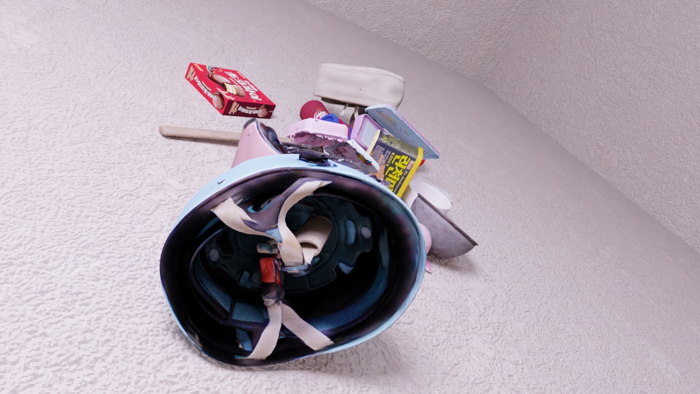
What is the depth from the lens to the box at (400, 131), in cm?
110.6
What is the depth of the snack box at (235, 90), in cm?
109.7
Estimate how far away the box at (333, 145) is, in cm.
88.4
